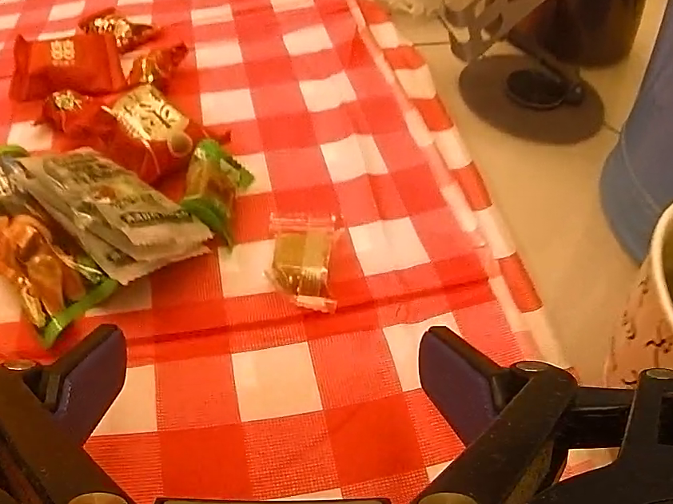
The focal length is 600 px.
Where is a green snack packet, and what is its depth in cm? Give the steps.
Position in the image: (213, 182)
Edges: (185, 181), (236, 198)
Size in pixels = sqrt((236 - 185)^2 + (198 - 181)^2) = 54 px
Actual size ≈ 2.3 cm
Depth = focal length * actual size / size in pixels = 600 * 2.3 / 54 = 25.6 cm
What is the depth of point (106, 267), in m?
0.215
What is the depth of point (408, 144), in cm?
28.8
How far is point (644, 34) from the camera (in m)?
0.380
